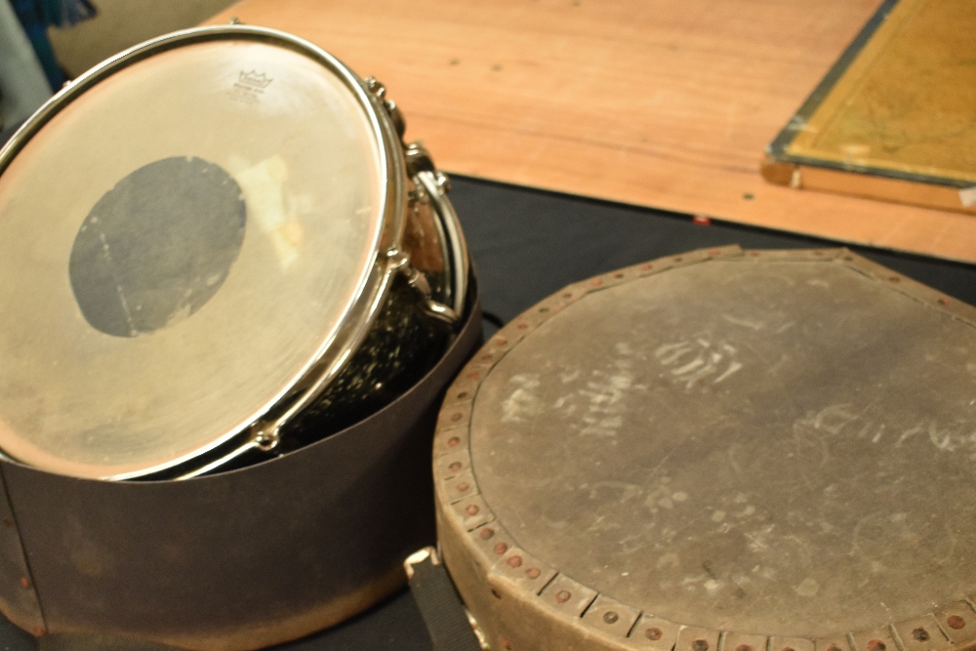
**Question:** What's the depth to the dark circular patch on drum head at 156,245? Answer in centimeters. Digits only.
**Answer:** 103.3

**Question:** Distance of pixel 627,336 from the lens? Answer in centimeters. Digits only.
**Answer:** 103.4

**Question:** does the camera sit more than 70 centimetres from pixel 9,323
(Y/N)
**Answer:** Y.

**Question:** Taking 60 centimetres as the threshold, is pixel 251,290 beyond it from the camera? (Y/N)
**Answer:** Y.

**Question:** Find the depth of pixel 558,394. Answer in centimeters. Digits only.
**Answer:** 99.4

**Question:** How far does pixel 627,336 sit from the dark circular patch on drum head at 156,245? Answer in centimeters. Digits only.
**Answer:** 33.1

